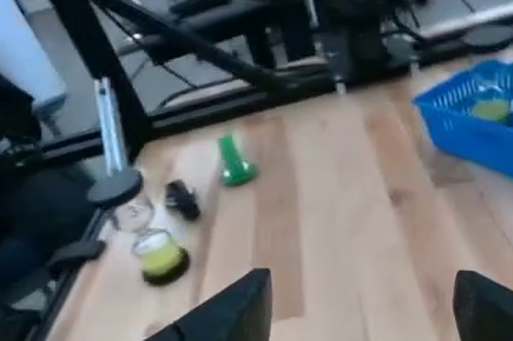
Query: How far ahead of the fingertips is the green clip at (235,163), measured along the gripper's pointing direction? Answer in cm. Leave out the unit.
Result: 40.4
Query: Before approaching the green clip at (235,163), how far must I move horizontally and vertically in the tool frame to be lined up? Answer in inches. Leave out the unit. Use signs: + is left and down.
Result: (4.3, 2.8)
